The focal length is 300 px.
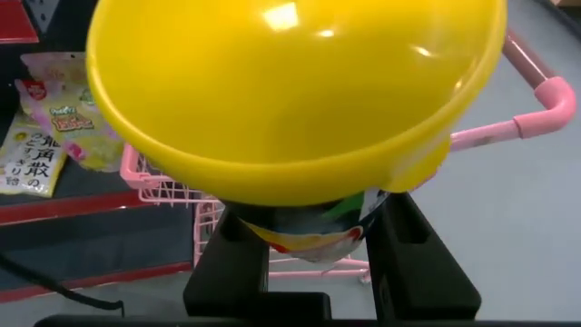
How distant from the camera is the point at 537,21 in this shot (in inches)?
82.05

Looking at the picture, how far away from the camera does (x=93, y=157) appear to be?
24.76 inches

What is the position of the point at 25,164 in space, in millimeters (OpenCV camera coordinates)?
(-556, 0, 632)

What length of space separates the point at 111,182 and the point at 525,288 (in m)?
1.48

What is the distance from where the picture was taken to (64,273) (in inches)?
35.87

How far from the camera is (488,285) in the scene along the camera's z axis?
115.1cm

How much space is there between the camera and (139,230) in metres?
0.99

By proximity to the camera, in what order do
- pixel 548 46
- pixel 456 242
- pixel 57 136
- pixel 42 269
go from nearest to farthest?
1. pixel 57 136
2. pixel 42 269
3. pixel 456 242
4. pixel 548 46

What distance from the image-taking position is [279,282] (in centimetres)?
101.5

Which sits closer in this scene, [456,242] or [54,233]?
[54,233]

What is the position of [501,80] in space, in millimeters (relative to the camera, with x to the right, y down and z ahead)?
(1313, -518, 1811)

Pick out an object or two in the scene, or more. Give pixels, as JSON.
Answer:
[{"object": "yellow-lidded can", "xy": [290, 100]}]

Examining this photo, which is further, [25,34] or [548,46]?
[548,46]

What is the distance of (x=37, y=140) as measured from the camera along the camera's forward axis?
665 mm

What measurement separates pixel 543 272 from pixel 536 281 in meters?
0.06

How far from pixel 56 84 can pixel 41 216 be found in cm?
29.1

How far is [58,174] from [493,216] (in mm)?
1574

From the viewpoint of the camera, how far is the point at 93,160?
633 millimetres
